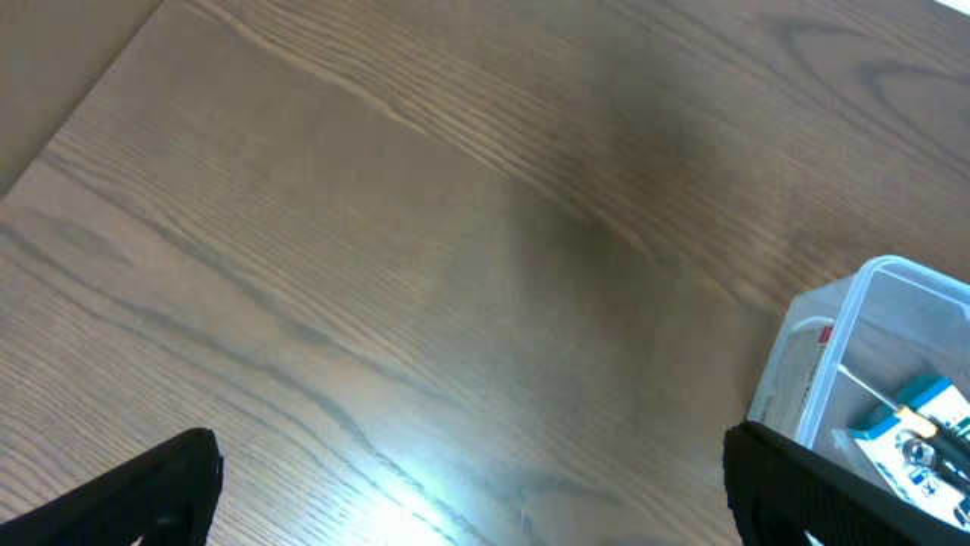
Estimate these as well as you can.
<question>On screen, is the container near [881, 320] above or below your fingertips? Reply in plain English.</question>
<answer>In the 2D image, the container near [881, 320] is above the fingertips.</answer>
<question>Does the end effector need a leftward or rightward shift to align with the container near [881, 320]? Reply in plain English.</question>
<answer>For the container, it's right.</answer>
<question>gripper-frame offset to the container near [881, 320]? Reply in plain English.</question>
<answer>It's 31.6 cm to the right, 13.4 cm down and 26.5 cm forward in the gripper's frame.</answer>
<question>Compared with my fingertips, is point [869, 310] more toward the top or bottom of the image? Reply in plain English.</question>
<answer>Point [869, 310] is closer to the top edge than the fingertips.</answer>
